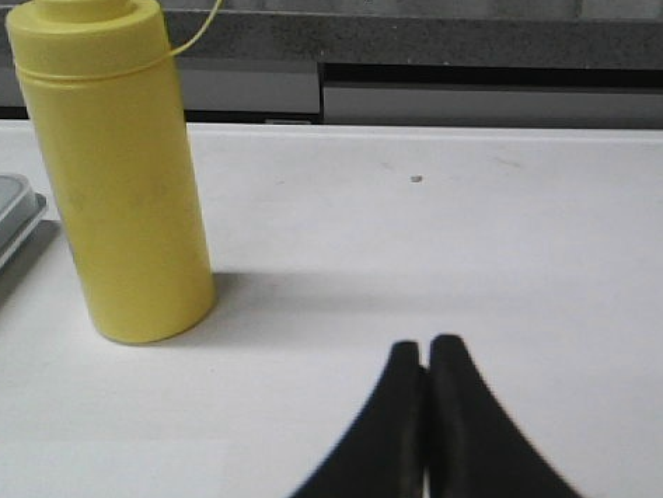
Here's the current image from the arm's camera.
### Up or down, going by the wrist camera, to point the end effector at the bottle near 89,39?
Up

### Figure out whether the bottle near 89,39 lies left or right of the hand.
Left

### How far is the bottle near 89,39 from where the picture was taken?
Approximately 271 mm

